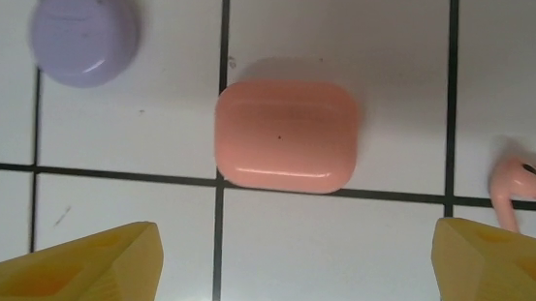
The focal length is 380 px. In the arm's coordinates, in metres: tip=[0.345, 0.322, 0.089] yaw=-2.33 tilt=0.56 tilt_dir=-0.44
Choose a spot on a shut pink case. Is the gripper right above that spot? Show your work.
Shut pink case: at (287, 136)
Going straight down, the gripper lands at: (324, 193)
Gap right in the picture ≈ -0.013 m
Gap up in the picture ≈ 0.024 m
Picture right, in the arm's axes = (cos(yaw), sin(yaw)) = (cos(-2.33), sin(-2.33)) = (-0.688, -0.725)
Picture up, in the arm's axes = (-sin(yaw), cos(yaw)) = (0.725, -0.688)
Move = gap right × picture right + gap up × picture up = -0.013 × (-0.688, -0.725) + 0.024 × (0.725, -0.688) = (0.026, -0.007) m
Target = tip + move = (0.345, 0.322) + (0.026, -0.007) = (0.371, 0.315) m
Length of the move = √(0.026² + (-0.007)²) = 0.027 m
Lined up (within 0.02 m)? 0.027 ≥ 0.02, so no
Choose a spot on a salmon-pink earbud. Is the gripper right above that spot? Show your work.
Salmon-pink earbud: at (520, 187)
Going straight down, the gripper lands at: (324, 193)
Gap right in the picture ≈ 0.074 m
Gap up in the picture ≈ 0.004 m
Picture right, in the arm's axes = (cos(yaw), sin(yaw)) = (cos(-2.33), sin(-2.33)) = (-0.688, -0.725)
Picture up, in the arm's axes = (-sin(yaw), cos(yaw)) = (0.725, -0.688)
Move = gap right × picture right + gap up × picture up = 0.074 × (-0.688, -0.725) + 0.004 × (0.725, -0.688) = (-0.048, -0.056) m
Target = tip + move = (0.345, 0.322) + (-0.048, -0.056) = (0.297, 0.266) m
Length of the move = √((-0.048)² + (-0.056)²) = 0.074 m
Lined up (within 0.02 m)? 0.074 ≥ 0.02, so no
